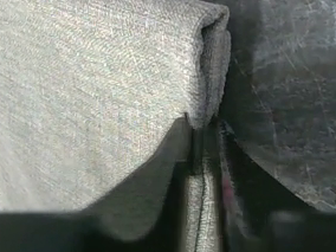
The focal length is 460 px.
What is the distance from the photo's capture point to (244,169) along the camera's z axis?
0.10 metres

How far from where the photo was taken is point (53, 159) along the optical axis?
231 mm

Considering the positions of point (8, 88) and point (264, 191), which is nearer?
point (264, 191)

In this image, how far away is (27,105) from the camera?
0.748ft

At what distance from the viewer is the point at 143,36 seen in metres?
0.15

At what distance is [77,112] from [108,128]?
0.02m

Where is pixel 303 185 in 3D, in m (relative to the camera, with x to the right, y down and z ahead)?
(0.040, 0.017, 0.138)

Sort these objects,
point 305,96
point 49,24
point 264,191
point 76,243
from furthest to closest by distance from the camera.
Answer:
1. point 49,24
2. point 305,96
3. point 264,191
4. point 76,243

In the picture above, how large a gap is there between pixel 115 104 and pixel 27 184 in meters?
0.11

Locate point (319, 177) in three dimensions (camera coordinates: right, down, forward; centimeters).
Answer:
(4.4, 1.5, 13.3)

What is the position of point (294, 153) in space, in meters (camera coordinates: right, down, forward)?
(0.037, 0.008, 0.136)

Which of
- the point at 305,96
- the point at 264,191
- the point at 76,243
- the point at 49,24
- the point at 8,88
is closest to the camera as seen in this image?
the point at 76,243

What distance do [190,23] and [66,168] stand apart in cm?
12.1

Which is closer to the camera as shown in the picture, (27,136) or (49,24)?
(49,24)

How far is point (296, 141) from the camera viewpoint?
134 millimetres

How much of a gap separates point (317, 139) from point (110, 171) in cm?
9.9

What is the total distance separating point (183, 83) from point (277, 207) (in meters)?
0.07

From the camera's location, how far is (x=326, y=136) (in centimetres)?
12.7

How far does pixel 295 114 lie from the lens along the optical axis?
131mm

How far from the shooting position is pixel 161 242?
0.08m

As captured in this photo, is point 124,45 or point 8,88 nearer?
point 124,45

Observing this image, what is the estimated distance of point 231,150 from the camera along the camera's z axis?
0.11 metres

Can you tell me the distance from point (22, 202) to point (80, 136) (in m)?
0.09
